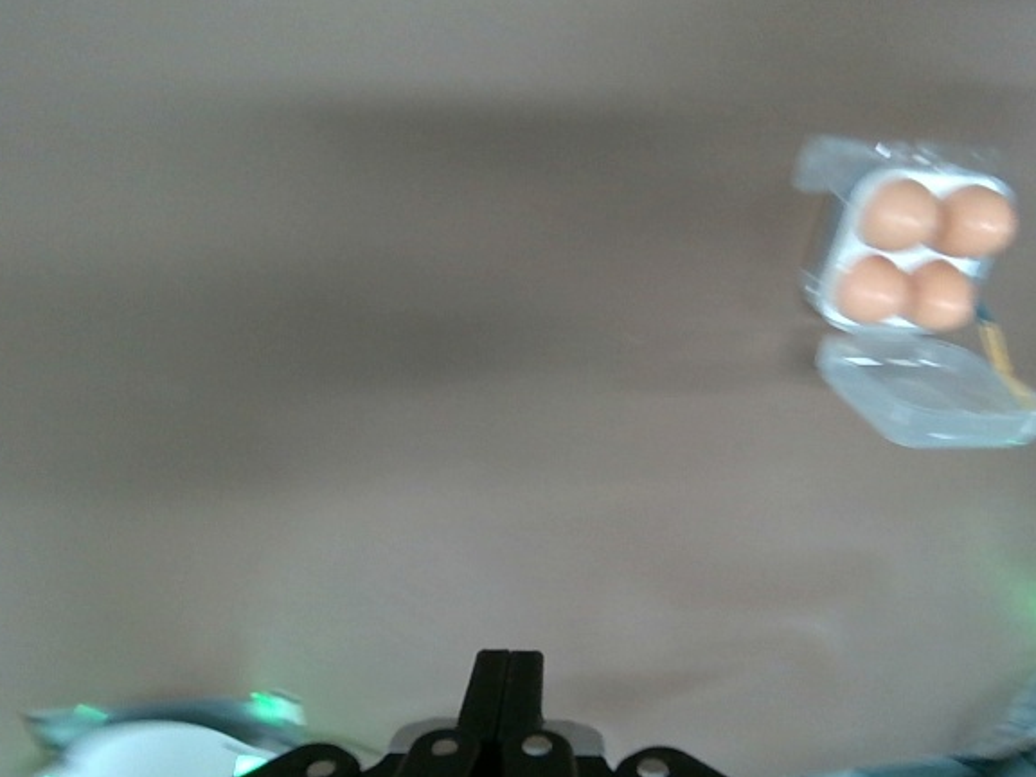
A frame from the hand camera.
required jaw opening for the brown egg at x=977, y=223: 4.4 cm
